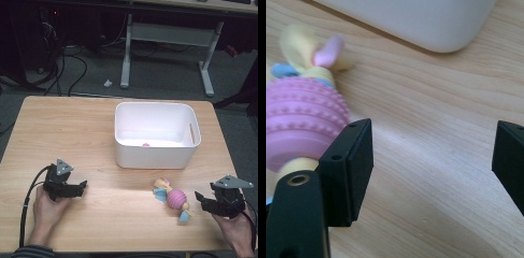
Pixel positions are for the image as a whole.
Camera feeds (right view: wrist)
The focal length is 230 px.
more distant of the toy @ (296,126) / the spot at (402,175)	the spot at (402,175)
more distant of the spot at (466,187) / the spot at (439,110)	the spot at (439,110)
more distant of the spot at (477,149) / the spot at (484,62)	the spot at (484,62)
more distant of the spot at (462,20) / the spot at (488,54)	the spot at (488,54)
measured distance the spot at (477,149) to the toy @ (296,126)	119 mm
